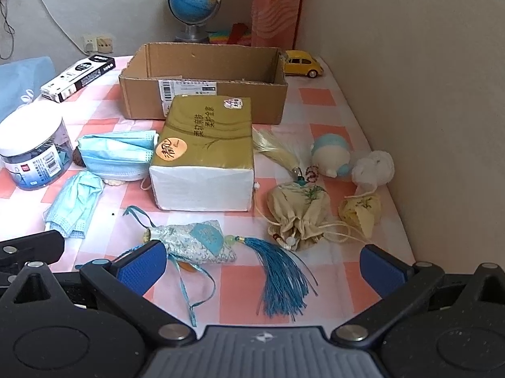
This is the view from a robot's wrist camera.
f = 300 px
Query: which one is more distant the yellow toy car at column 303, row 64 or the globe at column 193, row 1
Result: globe
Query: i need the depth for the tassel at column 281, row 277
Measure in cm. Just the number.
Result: 24.9
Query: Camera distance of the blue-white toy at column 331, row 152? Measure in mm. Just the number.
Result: 328
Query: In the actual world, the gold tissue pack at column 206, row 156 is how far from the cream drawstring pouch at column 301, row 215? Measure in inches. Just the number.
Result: 4.0
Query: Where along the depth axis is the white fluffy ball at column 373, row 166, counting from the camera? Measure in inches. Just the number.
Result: 12.9
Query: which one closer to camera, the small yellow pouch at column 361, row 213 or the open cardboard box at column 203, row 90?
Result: small yellow pouch
